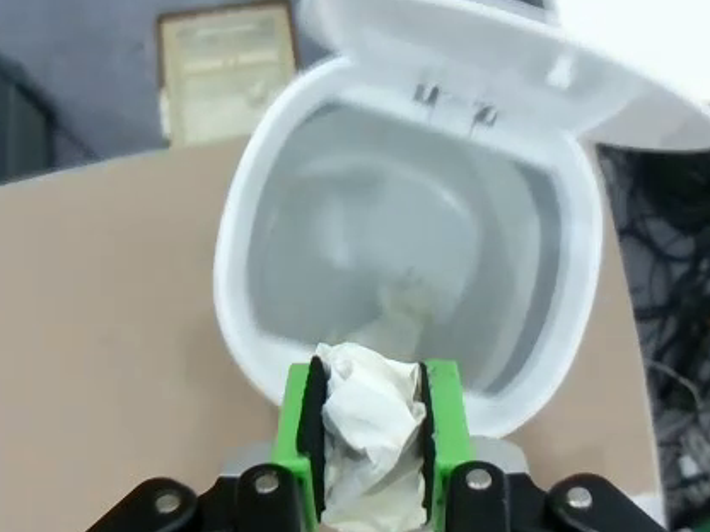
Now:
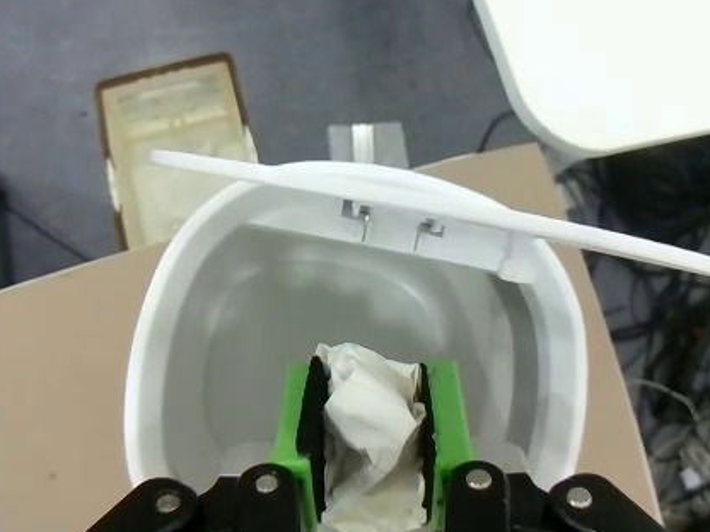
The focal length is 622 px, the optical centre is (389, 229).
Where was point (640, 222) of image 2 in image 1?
[667, 206]
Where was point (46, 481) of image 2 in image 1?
[103, 344]
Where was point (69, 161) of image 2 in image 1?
[121, 88]
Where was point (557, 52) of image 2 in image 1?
[601, 16]
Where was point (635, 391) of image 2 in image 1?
[644, 370]
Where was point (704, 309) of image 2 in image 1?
out of view
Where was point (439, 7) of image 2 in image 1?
out of view
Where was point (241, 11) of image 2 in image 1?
out of view
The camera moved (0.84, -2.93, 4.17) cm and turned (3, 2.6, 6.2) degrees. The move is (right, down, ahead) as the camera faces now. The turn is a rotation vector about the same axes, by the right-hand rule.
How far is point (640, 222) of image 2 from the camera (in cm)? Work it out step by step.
Match in image 1: (667, 206)
Lens distortion: too large to triangulate
Estimated depth ~ 129.2 cm
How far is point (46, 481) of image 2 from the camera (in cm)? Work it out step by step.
Match in image 1: (103, 344)
Lens distortion: too large to triangulate
Estimated depth ~ 25.8 cm
